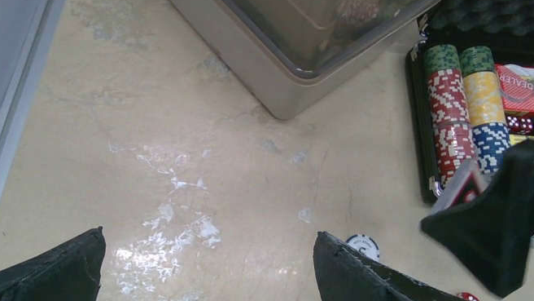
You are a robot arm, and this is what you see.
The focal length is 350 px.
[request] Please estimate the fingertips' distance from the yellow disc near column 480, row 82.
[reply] 0.422 m.
